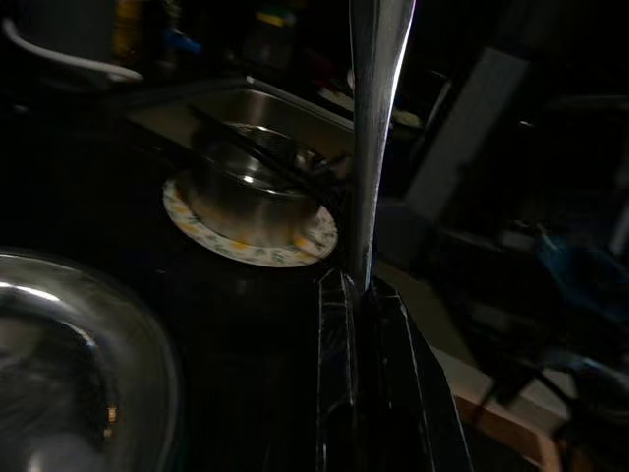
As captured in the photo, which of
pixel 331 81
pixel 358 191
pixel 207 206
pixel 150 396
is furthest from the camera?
pixel 331 81

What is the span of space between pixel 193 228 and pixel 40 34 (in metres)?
0.325

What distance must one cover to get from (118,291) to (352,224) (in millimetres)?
162

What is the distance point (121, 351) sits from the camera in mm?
196

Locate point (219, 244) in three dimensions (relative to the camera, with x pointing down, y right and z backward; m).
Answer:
(0.009, -0.093, -0.375)

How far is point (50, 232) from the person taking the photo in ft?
1.028

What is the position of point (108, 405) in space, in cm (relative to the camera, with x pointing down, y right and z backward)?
(8.0, -9.8, -18.4)

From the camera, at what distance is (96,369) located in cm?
19.3

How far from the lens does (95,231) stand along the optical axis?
1.094 feet

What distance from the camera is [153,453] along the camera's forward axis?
15.6cm

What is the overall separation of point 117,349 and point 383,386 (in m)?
0.173

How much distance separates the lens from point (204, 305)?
30.7 centimetres

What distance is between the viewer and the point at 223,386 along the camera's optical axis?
0.253 meters

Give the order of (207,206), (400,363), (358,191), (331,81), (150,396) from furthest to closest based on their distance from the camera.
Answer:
(331,81), (207,206), (150,396), (358,191), (400,363)

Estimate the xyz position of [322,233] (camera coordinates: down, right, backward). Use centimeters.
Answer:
(-0.1, 0.5, -44.6)

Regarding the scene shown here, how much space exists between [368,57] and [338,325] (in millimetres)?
56

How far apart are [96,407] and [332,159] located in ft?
1.096

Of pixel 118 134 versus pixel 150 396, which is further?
pixel 118 134

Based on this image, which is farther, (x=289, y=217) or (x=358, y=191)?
(x=289, y=217)

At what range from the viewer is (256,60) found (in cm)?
103.9

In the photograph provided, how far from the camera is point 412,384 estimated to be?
2.68 inches

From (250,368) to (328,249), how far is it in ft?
0.583
